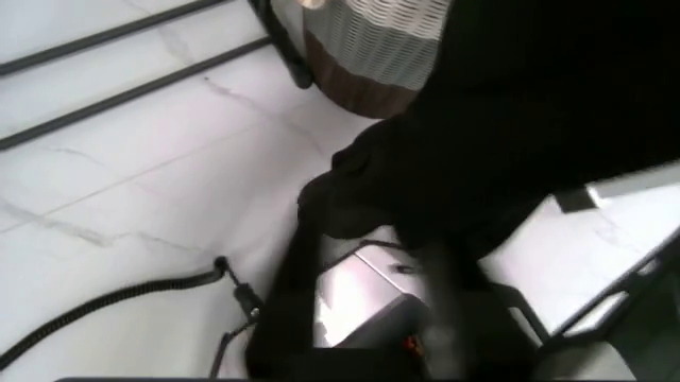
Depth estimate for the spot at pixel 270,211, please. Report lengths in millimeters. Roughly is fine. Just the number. 730
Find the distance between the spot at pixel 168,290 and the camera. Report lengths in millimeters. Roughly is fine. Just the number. 647
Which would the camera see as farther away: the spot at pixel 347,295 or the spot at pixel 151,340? spot at pixel 151,340
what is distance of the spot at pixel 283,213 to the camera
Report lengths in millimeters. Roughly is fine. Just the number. 735
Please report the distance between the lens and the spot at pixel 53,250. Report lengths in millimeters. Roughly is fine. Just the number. 625
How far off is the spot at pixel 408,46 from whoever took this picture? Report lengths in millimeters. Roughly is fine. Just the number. 552
